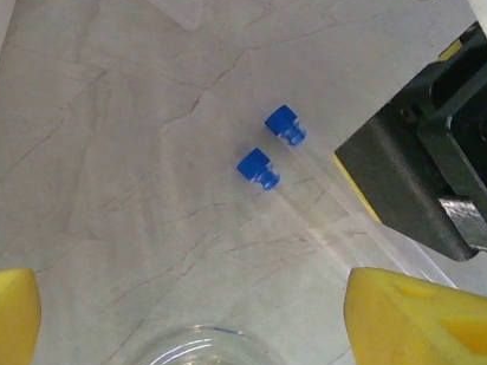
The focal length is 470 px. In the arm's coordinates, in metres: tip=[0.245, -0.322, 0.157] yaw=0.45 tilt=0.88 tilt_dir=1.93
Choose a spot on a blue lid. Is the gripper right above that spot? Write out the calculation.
Blue lid: pixel (283, 122)
Going straight down, the gripper lands at: (159, 313)
Offset right in the image ~ 0.063 m
Offset up in the image ~ 0.093 m
Image right, in the arm's axes = (cos(yaw), sin(yaw)) = (cos(0.45), sin(0.45)) = (0.900, 0.435)
Image up, in the arm's axes = (-sin(yaw), cos(yaw)) = (-0.435, 0.900)
Move = offset right * image right + offset up * image up = 0.063 * (0.900, 0.435) + 0.093 * (-0.435, 0.900) = (0.016, 0.111) m
Goal = tip + move = (0.245, -0.322) + (0.016, 0.111) = (0.261, -0.211) m
Distance to move = sqrt(0.016**2 + 0.111**2) = 0.112 m
Lined up (within 0.02 m)? 0.112 >= 0.02, so no
